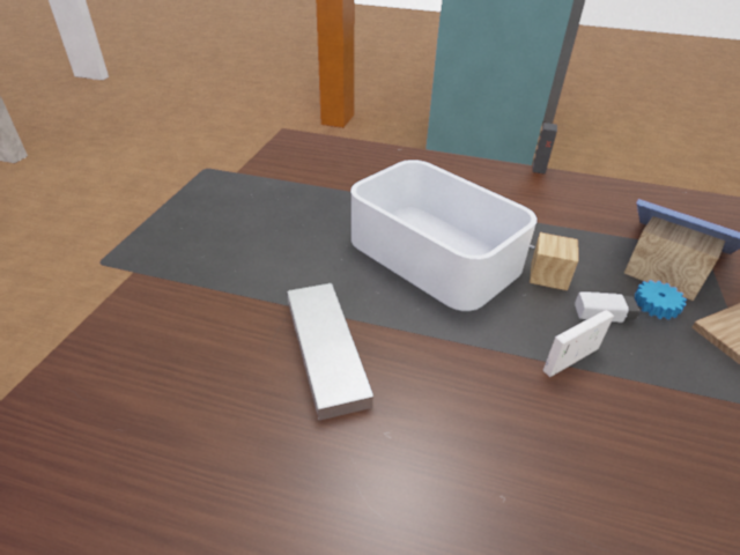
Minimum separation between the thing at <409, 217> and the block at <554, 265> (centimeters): 0.9
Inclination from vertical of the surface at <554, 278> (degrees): 0
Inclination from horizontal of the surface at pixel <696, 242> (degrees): 0
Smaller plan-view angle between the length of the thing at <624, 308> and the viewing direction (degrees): 87
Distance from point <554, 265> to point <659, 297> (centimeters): 10.0
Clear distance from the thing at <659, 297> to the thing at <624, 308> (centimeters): 1.1
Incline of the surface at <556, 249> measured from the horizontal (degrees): 0
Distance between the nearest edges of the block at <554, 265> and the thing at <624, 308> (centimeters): 2.0
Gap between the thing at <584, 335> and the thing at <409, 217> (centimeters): 8.5
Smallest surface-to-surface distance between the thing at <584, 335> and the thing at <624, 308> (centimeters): 2.9
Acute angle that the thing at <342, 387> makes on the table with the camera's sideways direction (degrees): 73
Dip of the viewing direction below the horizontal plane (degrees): 40
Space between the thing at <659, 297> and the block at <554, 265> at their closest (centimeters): 6.2
